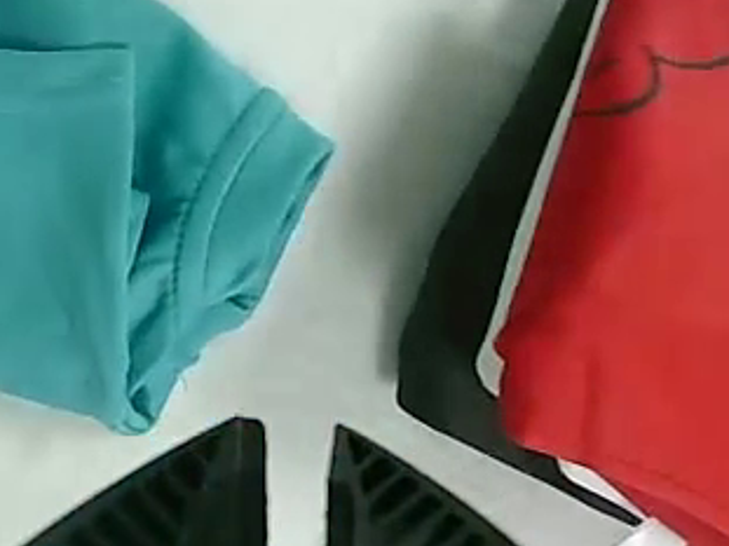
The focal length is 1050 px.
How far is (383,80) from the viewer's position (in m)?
0.321

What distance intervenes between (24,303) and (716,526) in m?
0.182

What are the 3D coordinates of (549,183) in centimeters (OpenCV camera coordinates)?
(4.6, -2.2, 26.8)

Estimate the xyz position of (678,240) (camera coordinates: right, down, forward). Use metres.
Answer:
(0.074, -0.008, 0.252)

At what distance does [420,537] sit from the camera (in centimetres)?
10.9

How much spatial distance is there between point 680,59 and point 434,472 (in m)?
0.136

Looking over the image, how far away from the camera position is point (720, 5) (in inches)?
10.87

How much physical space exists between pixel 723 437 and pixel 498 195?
0.089m

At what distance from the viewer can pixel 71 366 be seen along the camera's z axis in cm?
27.5

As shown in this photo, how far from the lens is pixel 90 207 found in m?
0.272

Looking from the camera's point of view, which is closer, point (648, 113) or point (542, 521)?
point (648, 113)

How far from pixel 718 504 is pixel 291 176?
13.8cm

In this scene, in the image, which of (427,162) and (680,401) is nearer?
(680,401)

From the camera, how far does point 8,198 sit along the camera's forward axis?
0.889 ft

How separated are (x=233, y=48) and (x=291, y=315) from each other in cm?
8.0

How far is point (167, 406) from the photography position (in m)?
0.299

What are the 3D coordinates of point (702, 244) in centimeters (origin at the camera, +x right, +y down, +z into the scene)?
(8.0, -0.7, 25.4)

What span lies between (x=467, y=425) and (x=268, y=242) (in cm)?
7.5

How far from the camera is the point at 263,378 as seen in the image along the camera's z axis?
0.306 metres

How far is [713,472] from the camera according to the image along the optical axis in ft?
0.835
